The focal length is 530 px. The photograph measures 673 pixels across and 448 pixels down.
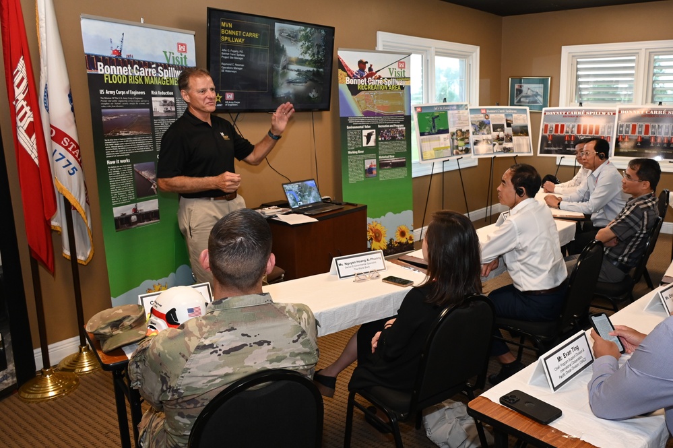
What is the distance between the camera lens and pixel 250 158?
11.9 feet

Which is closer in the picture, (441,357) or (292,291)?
(441,357)

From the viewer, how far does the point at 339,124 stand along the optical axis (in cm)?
506

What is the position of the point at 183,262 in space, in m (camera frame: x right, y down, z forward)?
(-1.08, 0.27, 3.78)

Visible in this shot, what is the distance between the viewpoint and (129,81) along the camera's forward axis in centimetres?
324

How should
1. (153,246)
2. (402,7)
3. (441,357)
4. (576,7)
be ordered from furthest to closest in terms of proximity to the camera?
1. (576,7)
2. (402,7)
3. (153,246)
4. (441,357)

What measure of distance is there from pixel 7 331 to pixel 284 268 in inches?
74.4

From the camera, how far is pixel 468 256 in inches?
78.8

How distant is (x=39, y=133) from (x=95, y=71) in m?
0.48

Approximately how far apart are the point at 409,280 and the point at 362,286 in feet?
0.79

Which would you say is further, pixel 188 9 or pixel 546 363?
pixel 188 9

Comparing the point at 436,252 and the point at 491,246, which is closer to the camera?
the point at 436,252

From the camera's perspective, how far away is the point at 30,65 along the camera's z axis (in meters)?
2.91

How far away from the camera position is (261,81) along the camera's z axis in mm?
4191

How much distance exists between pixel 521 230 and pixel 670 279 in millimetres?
709

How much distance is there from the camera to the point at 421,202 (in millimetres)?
6426

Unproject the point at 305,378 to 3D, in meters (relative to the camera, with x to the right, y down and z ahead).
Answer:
(-0.08, 0.38, 1.32)

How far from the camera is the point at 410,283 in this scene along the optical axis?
8.32 ft

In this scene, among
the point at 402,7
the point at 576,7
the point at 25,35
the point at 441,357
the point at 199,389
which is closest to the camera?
the point at 199,389

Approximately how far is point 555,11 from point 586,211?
398cm

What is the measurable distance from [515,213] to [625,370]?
1.50 m

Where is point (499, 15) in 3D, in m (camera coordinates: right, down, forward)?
(2.27, -2.90, 7.42)

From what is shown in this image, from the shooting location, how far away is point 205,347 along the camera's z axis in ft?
4.24
